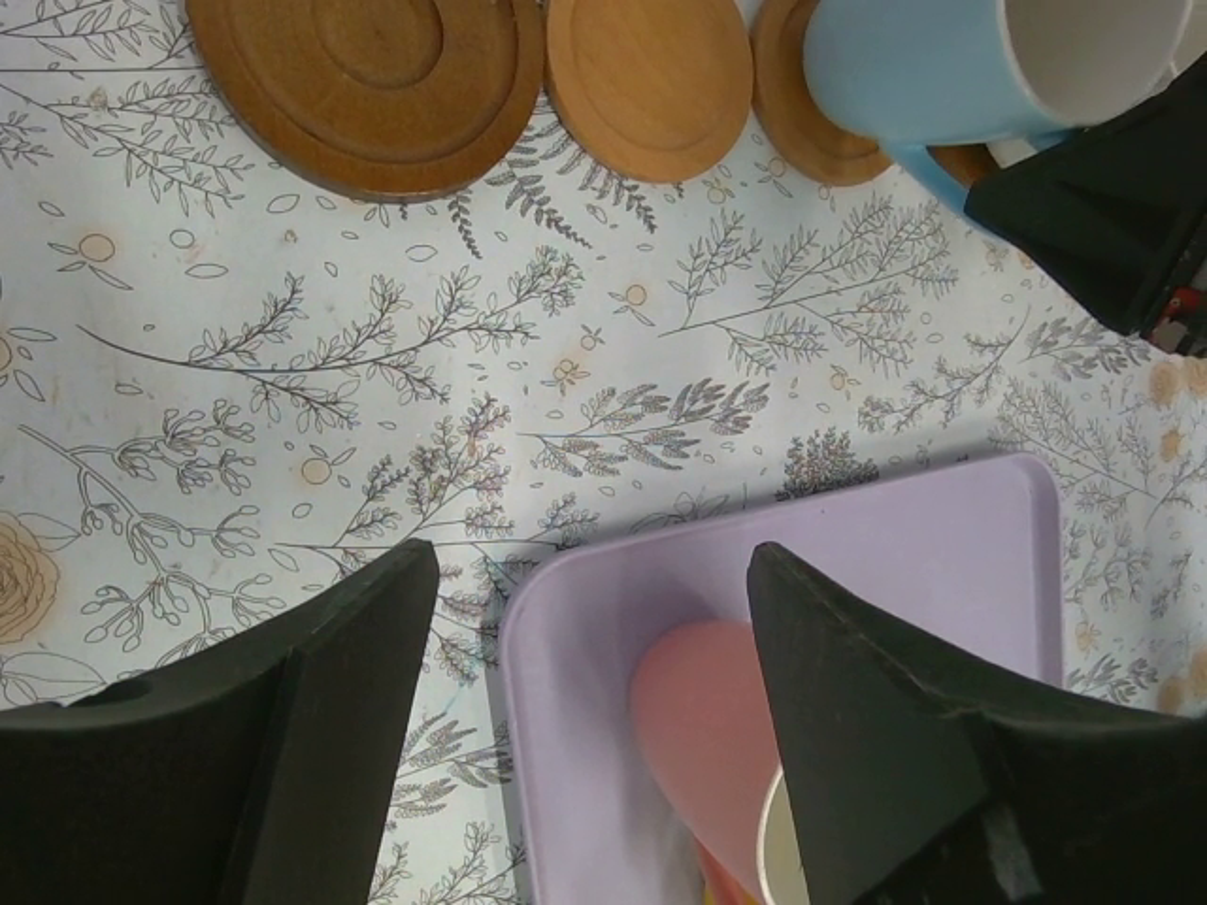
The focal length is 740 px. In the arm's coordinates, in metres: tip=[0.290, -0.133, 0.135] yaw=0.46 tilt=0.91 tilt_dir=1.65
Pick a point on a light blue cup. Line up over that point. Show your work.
Light blue cup: at (911, 74)
Spot straight below the gripper: (445, 498)
Gap right in the picture ≈ 0.137 m
Gap up in the picture ≈ 0.142 m
Picture right, in the arm's axes = (cos(yaw), sin(yaw)) = (cos(0.46), sin(0.46)) = (0.896, 0.444)
Picture up, in the arm's axes = (-sin(yaw), cos(yaw)) = (-0.444, 0.896)
Move = gap right × picture right + gap up × picture up = 0.137 × (0.896, 0.444) + 0.142 × (-0.444, 0.896) = (0.060, 0.188) m
Goal = tip + move = (0.290, -0.133) + (0.060, 0.188) = (0.350, 0.055) m
Length of the move = √(0.060² + 0.188²) = 0.197 m
Lined up to begin with (within 0.02 m)? 0.197 ≥ 0.02, so no
